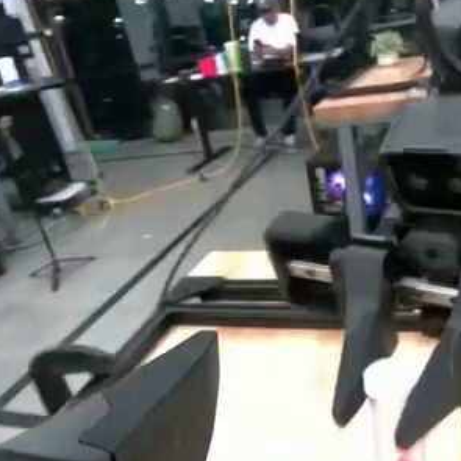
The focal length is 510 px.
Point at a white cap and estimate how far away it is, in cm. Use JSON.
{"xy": [393, 374], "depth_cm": 19.4}
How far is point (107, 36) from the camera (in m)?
4.475
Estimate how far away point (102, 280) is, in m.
2.671
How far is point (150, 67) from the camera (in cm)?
435.1
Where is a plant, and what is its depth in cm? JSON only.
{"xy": [386, 41], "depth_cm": 219.6}
